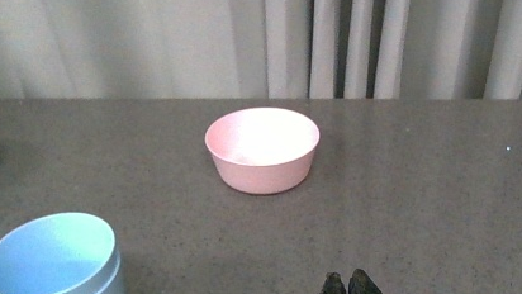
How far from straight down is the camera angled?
About 59°

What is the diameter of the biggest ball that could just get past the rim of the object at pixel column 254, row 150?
About 11.9 centimeters

